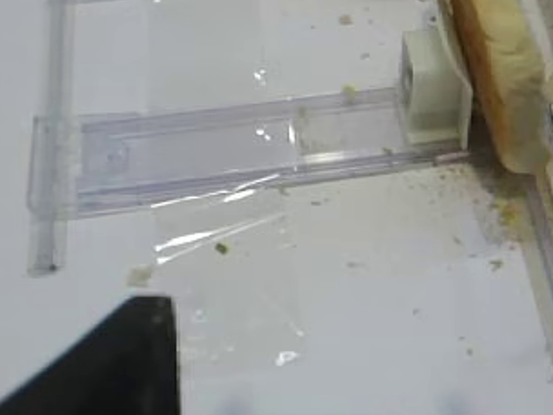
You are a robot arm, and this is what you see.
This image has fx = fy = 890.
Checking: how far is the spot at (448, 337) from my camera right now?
29.1 centimeters.
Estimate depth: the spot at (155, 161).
33.6 centimeters.
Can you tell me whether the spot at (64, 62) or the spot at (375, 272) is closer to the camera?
The spot at (375, 272).
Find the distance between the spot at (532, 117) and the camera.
25.8 centimeters.
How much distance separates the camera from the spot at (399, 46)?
35.2 centimeters.
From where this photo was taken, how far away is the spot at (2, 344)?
30.7 centimeters.
